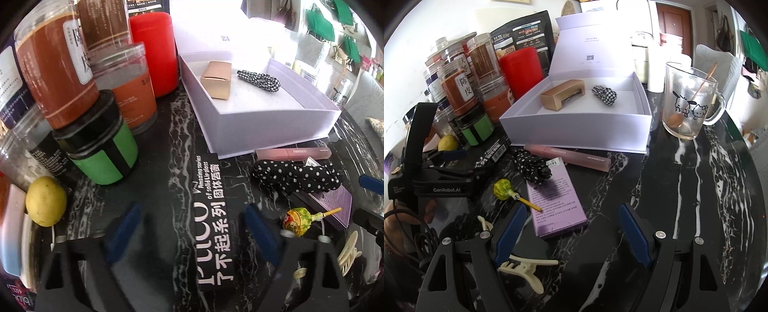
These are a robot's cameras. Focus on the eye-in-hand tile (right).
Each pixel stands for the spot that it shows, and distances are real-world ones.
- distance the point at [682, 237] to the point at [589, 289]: 0.10 m
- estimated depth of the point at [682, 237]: 0.10 m
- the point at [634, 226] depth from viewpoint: 0.08 m
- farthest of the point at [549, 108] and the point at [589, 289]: the point at [549, 108]
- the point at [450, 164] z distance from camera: 0.26 m
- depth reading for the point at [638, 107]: 0.24 m
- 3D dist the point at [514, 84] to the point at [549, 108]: 0.12 m
